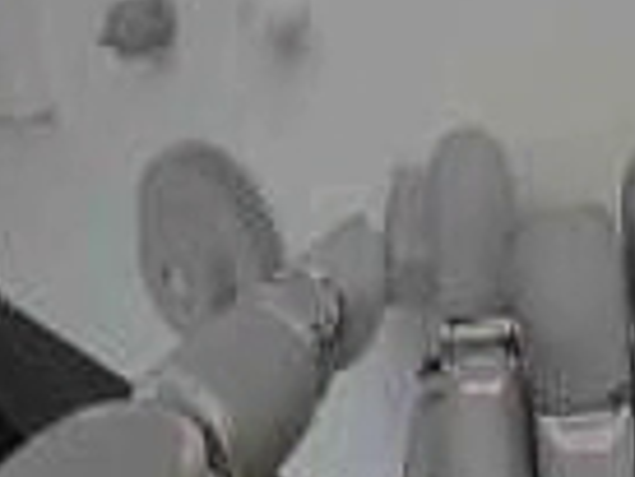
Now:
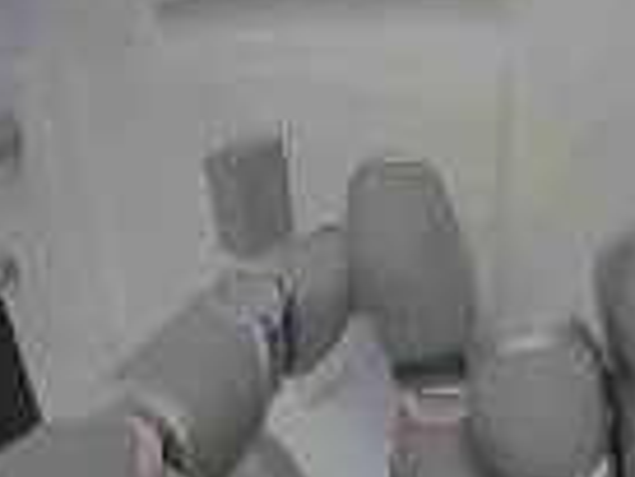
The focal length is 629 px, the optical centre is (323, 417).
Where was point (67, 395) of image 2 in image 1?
[2, 203]
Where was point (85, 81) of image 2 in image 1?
out of view
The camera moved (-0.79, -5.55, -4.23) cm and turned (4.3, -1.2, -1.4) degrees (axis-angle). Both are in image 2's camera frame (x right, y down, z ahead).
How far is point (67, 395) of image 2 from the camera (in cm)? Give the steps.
Match in image 1: (2, 203)
Lens distortion: too large to triangulate
Estimated depth: about 32.0 cm
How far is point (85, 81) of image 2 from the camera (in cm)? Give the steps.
Match in image 1: out of view, so can't triangulate
Estimated depth: about 20.1 cm
